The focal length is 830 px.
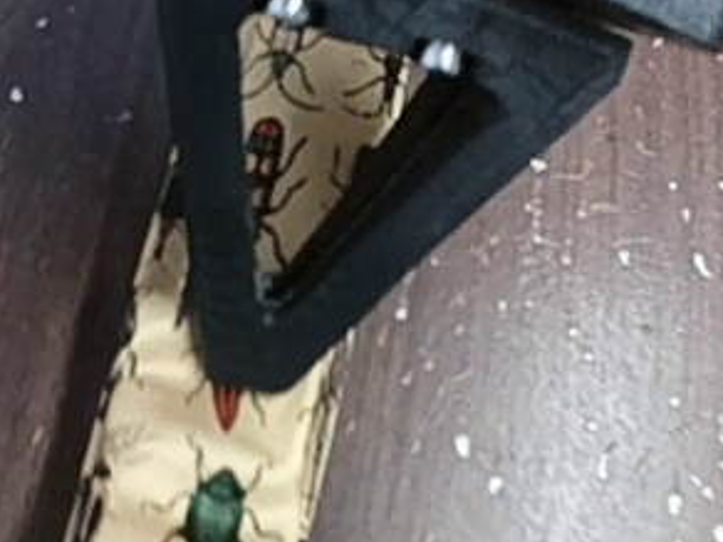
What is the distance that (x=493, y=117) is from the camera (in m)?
0.113

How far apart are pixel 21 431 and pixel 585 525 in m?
0.111

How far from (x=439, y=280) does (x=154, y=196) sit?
0.202 ft

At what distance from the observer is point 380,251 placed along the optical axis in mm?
124

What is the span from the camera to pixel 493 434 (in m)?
0.162

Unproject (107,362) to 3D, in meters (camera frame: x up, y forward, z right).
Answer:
(-0.018, 0.153, -0.048)

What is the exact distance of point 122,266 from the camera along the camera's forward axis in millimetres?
161

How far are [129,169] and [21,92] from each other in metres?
0.033

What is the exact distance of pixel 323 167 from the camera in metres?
0.165

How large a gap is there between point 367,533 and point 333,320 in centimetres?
4.6

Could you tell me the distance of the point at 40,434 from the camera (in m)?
0.145

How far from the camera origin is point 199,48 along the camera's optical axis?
4.02 inches

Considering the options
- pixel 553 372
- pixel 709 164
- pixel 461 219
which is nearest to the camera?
pixel 461 219

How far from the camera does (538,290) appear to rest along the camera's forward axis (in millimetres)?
177

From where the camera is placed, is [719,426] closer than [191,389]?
No

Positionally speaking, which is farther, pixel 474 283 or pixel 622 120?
pixel 622 120

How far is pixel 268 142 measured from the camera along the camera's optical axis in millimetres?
166

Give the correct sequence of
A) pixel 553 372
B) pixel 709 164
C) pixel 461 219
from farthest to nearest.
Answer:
pixel 709 164
pixel 553 372
pixel 461 219

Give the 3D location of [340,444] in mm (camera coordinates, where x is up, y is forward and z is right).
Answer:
(-33, 155, -4)

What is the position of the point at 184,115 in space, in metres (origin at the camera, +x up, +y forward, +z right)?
(0.021, 0.108, -0.023)

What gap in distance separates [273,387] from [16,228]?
68 mm

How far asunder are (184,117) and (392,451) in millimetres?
79

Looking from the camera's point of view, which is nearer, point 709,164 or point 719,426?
point 719,426
